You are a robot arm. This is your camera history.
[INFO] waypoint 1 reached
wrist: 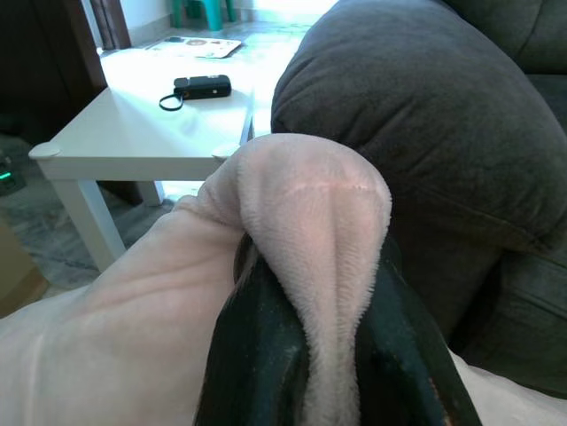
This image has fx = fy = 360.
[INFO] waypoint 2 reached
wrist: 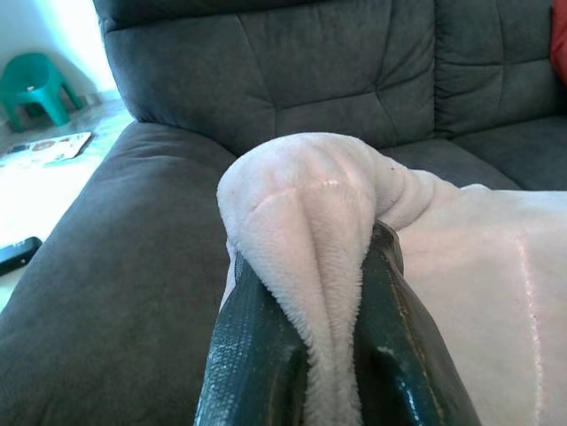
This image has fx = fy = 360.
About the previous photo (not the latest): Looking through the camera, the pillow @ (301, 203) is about 0.06 m away.
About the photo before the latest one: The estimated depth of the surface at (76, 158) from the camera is 0.60 m.
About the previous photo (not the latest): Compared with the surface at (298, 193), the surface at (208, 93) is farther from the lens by 0.72 m.
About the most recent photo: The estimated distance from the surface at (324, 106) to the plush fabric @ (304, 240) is 0.74 m.
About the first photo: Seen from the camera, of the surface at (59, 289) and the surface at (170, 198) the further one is the surface at (170, 198).
